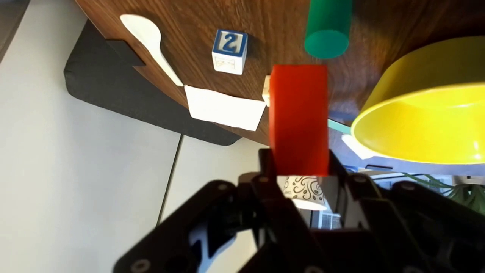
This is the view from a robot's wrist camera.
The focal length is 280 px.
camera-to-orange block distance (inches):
6
